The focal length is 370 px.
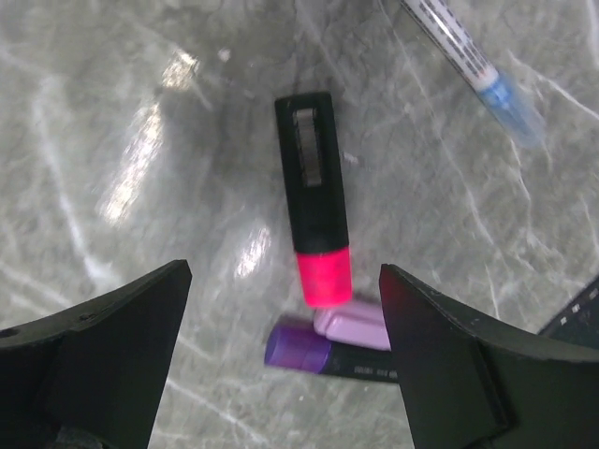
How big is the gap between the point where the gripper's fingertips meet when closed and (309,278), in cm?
3.7

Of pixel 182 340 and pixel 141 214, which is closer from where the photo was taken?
pixel 141 214

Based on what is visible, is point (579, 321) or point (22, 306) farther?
point (579, 321)

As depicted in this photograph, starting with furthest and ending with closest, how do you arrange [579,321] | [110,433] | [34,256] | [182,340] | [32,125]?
[579,321] → [182,340] → [34,256] → [32,125] → [110,433]

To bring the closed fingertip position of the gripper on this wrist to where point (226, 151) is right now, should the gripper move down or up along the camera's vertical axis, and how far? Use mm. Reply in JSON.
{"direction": "up", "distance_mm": 52}

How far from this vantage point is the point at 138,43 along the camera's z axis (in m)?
0.144

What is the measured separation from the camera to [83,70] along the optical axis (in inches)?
5.72

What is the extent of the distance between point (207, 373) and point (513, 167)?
0.684 feet

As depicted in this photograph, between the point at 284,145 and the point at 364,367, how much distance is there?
139mm

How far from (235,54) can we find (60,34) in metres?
0.067

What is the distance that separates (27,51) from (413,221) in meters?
0.186

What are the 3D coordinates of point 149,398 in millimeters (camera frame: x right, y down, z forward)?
(-46, 52, 111)

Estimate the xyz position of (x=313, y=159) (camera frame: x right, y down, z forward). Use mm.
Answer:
(6, -29, 158)

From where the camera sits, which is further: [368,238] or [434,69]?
[368,238]

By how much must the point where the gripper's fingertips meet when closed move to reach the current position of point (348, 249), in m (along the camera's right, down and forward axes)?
(0.031, -0.006, 0.035)

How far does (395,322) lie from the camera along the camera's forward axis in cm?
12.6

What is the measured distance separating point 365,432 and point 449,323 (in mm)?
224

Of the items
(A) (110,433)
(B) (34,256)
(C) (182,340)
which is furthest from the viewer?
(C) (182,340)

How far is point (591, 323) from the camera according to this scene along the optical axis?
0.805ft

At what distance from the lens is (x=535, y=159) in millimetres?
189

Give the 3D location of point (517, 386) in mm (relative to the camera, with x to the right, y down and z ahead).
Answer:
(34, 25, 57)

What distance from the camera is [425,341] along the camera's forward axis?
0.318ft

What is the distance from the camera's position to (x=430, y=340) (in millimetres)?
93

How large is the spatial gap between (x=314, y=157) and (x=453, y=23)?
7.7 cm

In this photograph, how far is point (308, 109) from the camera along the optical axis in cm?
15.1

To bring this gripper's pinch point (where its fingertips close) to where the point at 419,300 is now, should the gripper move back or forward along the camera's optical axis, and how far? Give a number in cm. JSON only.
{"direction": "back", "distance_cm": 4.8}

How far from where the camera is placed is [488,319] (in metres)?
0.089
